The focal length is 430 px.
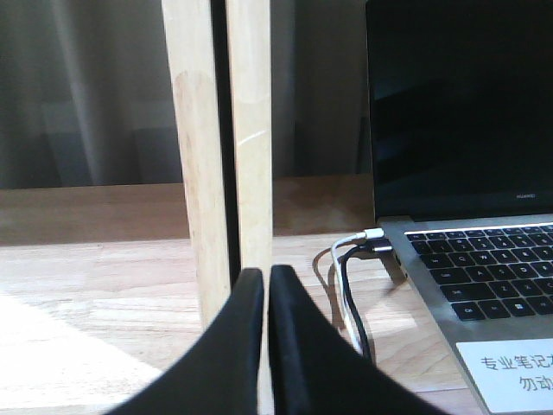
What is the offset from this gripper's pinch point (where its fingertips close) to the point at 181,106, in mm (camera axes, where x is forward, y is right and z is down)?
(59, -36, -65)

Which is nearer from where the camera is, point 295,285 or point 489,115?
point 295,285

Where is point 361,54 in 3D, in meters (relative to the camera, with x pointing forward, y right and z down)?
(0.557, 0.124, -0.176)

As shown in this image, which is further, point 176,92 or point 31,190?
point 31,190

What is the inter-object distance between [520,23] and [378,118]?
15.6 centimetres

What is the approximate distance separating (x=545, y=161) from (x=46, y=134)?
0.621m

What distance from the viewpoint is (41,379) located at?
28.1 cm

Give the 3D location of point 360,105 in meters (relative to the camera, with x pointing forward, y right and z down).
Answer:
(0.595, 0.131, -0.117)

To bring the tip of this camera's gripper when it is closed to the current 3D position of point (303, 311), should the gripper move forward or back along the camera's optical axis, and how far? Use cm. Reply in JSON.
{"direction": "back", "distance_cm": 3.1}

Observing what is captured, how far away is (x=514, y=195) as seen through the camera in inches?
16.92

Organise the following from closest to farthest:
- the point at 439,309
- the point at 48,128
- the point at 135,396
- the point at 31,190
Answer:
the point at 135,396
the point at 439,309
the point at 31,190
the point at 48,128

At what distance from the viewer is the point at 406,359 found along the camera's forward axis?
11.54 inches

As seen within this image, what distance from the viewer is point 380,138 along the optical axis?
0.420m

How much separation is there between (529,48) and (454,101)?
0.280ft

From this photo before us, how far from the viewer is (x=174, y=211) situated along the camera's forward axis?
1.531ft

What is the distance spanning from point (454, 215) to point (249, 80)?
316 millimetres

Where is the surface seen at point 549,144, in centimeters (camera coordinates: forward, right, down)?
(43.0, 28.3, -4.6)

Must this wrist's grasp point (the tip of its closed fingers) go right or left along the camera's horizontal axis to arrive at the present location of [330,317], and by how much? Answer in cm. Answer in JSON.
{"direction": "right", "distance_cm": 4.8}

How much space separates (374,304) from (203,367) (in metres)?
0.290

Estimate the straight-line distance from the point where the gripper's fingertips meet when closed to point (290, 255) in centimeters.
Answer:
27.8

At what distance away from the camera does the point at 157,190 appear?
51.0cm

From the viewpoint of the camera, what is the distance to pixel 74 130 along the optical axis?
61.0 cm

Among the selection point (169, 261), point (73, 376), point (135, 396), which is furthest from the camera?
point (169, 261)

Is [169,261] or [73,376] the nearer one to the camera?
[73,376]

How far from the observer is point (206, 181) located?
0.200 m

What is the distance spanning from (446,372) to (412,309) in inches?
2.19

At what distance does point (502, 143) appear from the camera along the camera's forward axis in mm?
425
